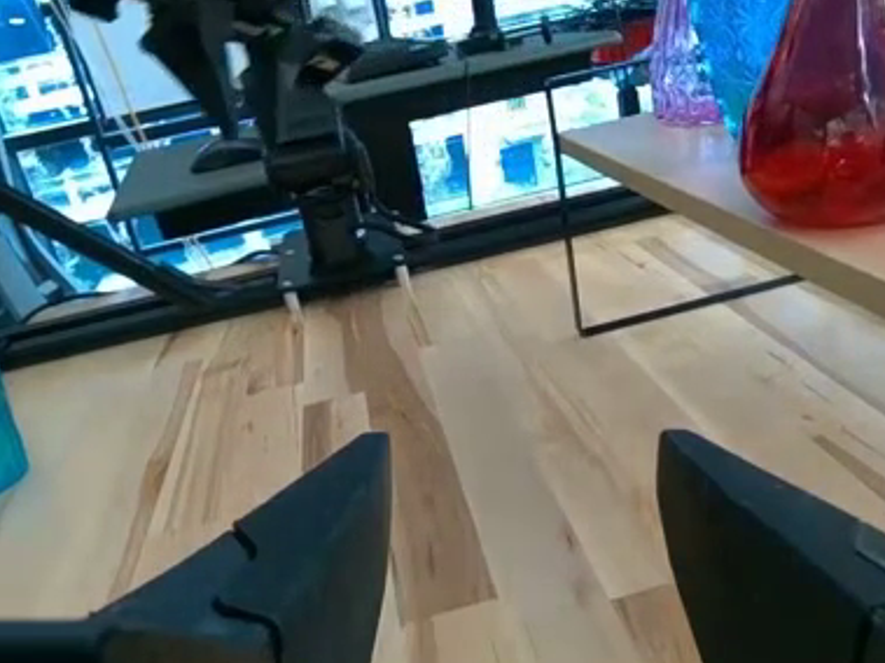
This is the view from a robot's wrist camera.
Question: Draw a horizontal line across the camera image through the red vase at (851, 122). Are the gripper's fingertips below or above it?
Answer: Below.

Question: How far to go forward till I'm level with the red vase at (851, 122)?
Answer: Roughly 0.14 m.

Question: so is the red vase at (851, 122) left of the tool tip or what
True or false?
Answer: False

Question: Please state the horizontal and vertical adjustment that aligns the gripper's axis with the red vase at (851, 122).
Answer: Right: 0.11 m and up: 0.04 m.

